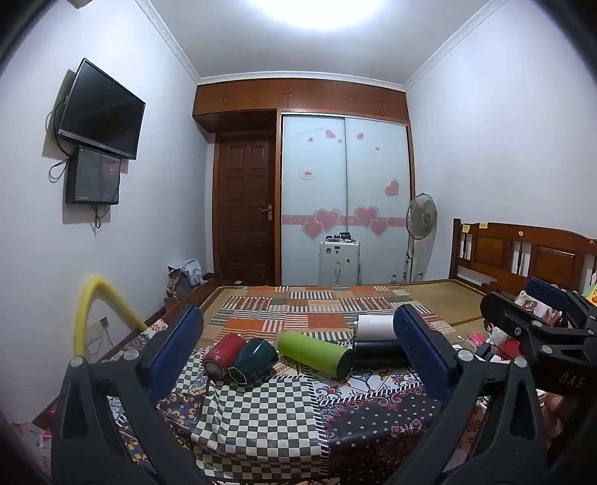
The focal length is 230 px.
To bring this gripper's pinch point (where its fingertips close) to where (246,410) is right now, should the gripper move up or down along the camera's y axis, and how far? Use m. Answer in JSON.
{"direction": "down", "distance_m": 0.246}

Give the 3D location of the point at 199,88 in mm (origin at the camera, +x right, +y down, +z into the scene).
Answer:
(-1206, -1829, 2136)

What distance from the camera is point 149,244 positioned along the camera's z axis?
155.6 centimetres

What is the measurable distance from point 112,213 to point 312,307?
137.0 centimetres

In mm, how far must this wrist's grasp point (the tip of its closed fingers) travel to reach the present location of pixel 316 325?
964

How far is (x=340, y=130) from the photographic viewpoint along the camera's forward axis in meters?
2.301

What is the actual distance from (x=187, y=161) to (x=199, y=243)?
1032 millimetres

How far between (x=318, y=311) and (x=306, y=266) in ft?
4.119

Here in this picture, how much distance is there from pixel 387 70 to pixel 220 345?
9.274 ft

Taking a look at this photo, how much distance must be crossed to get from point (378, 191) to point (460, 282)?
1319 millimetres

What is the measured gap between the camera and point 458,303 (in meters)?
1.118

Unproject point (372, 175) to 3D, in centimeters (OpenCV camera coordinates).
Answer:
(80.1, -70.1, 235.5)

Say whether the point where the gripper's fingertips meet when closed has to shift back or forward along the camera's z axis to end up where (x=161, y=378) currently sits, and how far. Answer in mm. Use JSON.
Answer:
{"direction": "back", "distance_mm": 68}

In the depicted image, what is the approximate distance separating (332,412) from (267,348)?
178mm

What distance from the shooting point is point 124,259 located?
1216mm

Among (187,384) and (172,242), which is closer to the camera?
(187,384)

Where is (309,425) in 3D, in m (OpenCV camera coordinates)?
(0.015, 0.281, 0.264)

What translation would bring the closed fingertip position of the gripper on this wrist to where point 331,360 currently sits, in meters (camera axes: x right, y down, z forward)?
(0.061, 0.188, 0.250)

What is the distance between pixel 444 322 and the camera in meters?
0.921

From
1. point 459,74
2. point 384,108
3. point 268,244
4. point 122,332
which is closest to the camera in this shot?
point 122,332

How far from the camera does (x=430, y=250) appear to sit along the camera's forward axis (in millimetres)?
2084

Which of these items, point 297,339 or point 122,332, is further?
point 122,332

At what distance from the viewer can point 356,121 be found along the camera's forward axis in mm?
2283

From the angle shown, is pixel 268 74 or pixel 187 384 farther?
pixel 268 74

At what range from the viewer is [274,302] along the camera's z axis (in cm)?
130.8

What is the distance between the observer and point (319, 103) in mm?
2223

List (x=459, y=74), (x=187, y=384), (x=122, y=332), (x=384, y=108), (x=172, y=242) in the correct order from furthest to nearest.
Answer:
(x=384, y=108)
(x=172, y=242)
(x=459, y=74)
(x=122, y=332)
(x=187, y=384)
